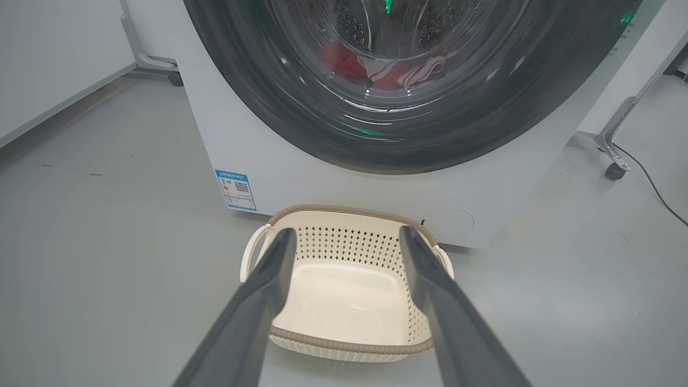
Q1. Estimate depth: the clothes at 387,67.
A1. 40 cm

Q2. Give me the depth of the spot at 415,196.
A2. 49 cm

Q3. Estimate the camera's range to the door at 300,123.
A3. 37 cm

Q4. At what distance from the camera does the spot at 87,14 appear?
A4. 75 cm

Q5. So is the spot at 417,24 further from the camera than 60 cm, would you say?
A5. No

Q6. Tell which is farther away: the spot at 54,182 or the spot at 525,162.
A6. The spot at 54,182

